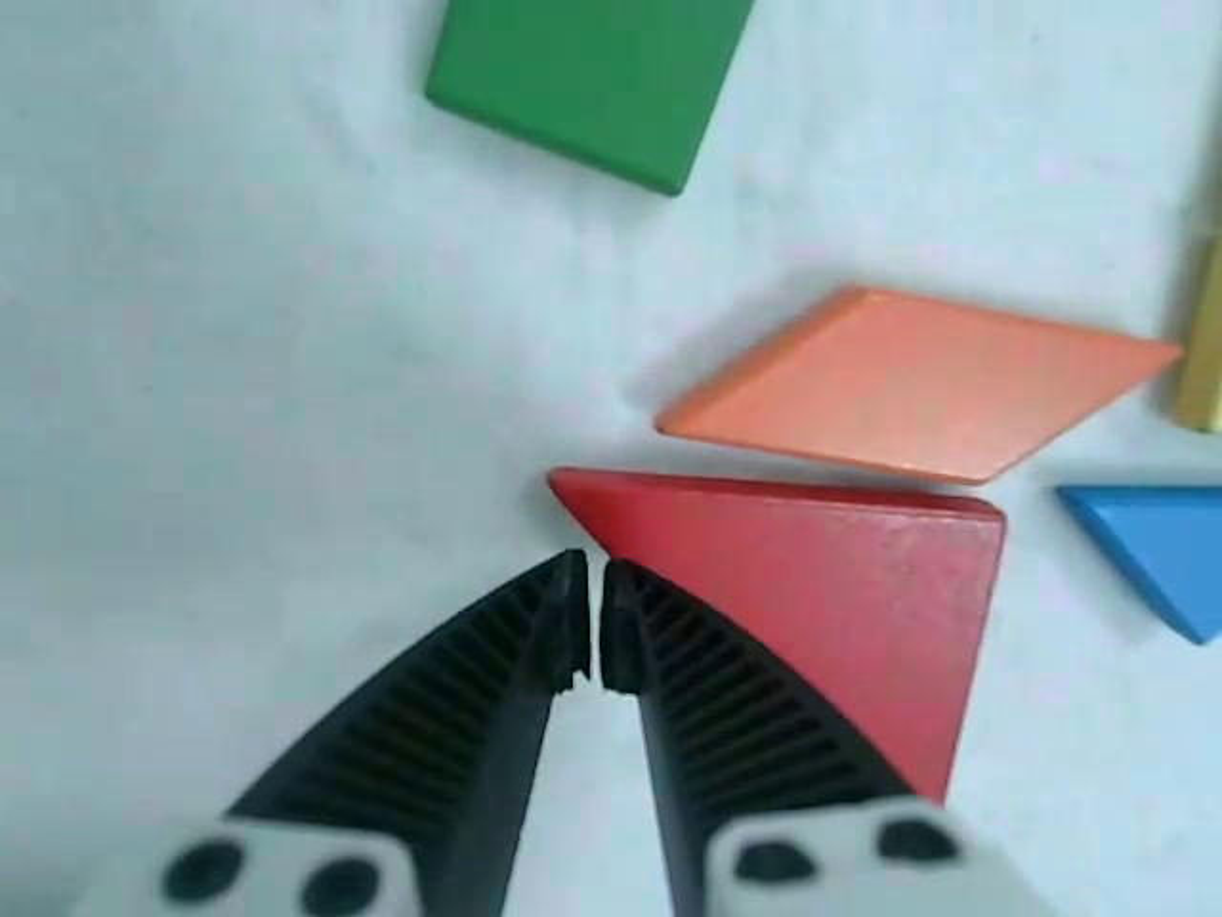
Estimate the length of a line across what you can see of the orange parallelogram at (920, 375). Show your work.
Physical span ≈ 2.7 cm
Edge pixels: (904, 473), (933, 299)
Apparent span = √((933 - 904)² + (473 - 299)²) = 176 px
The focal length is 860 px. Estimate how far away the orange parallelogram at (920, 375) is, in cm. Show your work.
Distance = focal length · physical span / apparent span = 860 · 2.7 / 176 = 13.2 cm
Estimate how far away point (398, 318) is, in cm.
12.5
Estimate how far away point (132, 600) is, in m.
0.133
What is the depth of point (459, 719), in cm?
9.5
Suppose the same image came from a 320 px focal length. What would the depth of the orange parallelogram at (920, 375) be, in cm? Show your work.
Distance = focal length · physical span / apparent span = 320 · 2.7 / 176 = 4.9 cm
